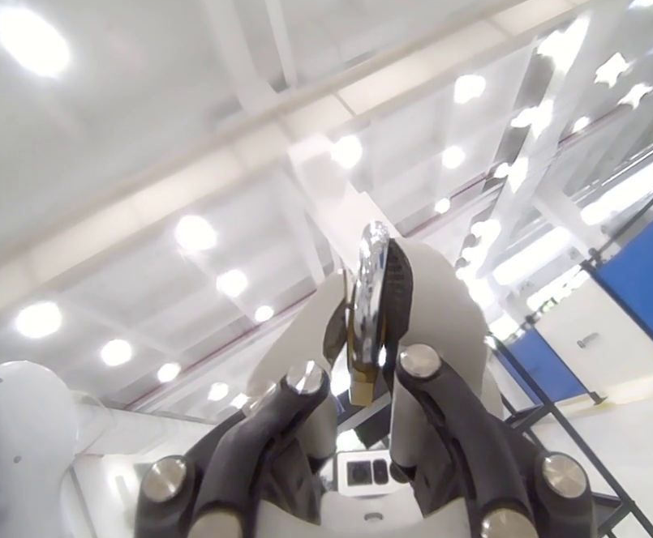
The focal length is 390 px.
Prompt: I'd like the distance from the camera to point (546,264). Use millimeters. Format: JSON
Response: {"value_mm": 5987}

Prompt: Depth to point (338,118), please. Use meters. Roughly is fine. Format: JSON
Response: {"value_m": 3.84}

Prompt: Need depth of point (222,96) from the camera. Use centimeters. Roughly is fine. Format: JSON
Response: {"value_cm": 387}

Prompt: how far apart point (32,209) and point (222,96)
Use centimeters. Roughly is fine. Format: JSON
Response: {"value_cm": 204}

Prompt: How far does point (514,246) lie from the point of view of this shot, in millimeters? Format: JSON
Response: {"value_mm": 6435}

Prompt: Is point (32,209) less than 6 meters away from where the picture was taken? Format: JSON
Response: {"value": true}

